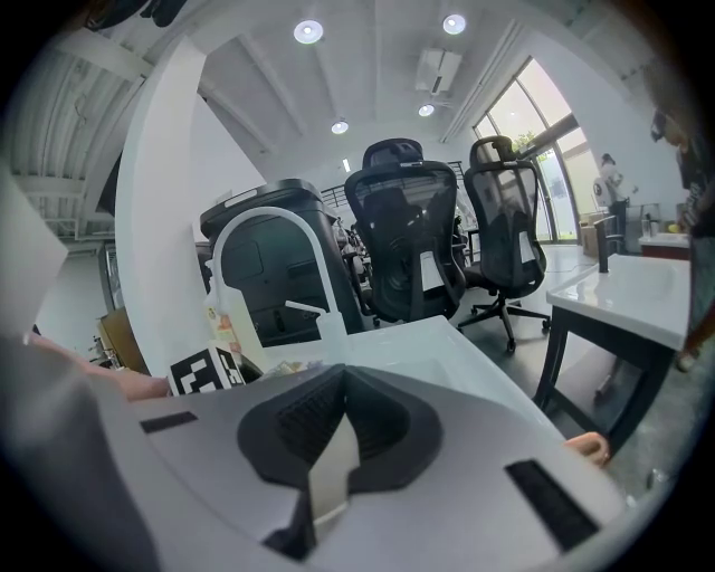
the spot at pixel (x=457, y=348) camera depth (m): 0.27
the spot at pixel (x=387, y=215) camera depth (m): 0.64
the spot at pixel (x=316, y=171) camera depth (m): 4.78
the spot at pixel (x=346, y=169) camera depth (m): 4.89
